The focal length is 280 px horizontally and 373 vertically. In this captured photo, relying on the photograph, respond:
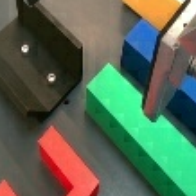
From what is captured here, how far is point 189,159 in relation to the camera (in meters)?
0.278

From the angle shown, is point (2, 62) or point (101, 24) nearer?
point (2, 62)

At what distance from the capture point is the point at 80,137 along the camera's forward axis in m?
0.321

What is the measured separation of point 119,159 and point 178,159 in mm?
65

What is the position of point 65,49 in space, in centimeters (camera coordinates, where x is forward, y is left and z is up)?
(33.5, 3.9, 4.4)

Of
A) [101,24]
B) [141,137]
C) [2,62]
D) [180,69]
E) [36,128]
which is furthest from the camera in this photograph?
[101,24]

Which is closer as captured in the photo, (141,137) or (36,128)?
(141,137)

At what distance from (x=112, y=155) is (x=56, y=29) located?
127 mm

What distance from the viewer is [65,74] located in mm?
352

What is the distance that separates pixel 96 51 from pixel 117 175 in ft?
0.437

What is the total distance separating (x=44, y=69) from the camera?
13.84 inches

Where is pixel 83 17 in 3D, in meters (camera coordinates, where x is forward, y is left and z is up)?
(0.402, 0.021, 0.087)

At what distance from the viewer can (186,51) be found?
0.376 ft

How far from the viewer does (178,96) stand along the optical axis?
0.320m

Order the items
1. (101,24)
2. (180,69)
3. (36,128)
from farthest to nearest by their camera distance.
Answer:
(101,24)
(36,128)
(180,69)

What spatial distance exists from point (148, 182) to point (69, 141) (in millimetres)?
93

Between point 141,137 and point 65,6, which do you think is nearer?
point 141,137

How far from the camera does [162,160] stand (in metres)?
0.275

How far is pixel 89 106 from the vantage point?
12.80 inches

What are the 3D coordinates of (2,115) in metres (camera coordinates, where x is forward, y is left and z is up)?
(0.325, 0.113, -0.016)

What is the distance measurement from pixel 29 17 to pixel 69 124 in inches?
4.79

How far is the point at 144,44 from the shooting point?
1.108ft

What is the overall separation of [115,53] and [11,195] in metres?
0.196
